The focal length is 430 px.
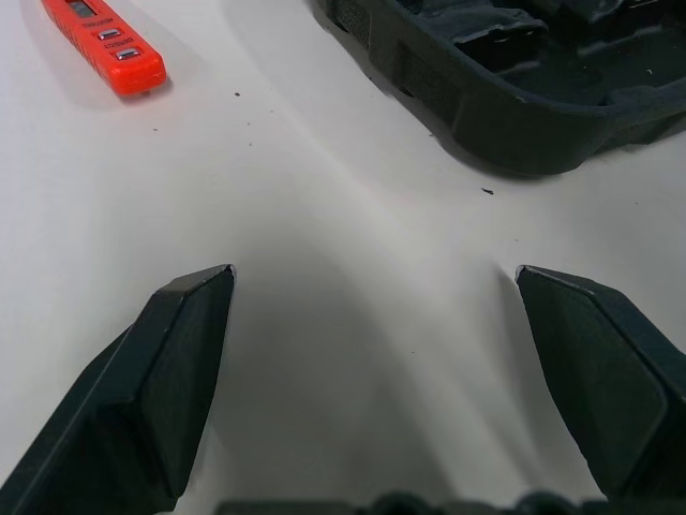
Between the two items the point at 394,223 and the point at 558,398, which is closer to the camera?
the point at 558,398

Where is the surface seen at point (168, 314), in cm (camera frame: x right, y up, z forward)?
(-2.9, -0.9, 7.1)

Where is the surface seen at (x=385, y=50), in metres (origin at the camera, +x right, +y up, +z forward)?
(0.014, 0.068, 0.135)

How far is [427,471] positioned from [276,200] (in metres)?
0.078

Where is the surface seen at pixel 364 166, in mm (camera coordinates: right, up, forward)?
(7, 28, 128)

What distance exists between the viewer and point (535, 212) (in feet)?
0.408

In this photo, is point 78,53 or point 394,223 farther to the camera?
point 78,53

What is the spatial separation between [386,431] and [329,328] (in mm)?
26

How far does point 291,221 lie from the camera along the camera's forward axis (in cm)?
11.6

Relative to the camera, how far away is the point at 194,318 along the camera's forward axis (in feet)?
0.254

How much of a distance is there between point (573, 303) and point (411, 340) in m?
0.037

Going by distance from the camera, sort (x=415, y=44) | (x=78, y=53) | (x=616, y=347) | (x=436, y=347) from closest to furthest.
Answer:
(x=616, y=347) → (x=436, y=347) → (x=415, y=44) → (x=78, y=53)

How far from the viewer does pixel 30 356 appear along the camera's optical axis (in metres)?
0.093

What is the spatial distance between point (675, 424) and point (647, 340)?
0.013 meters

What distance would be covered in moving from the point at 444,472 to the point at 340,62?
0.463 ft

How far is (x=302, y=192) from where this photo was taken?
122 millimetres

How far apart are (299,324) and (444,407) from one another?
3.8 centimetres

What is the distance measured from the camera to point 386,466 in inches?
3.34

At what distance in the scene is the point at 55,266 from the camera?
10.6cm

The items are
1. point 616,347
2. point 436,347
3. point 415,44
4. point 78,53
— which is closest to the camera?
point 616,347

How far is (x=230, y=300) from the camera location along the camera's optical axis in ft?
0.330

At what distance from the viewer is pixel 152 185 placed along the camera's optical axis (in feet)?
0.398
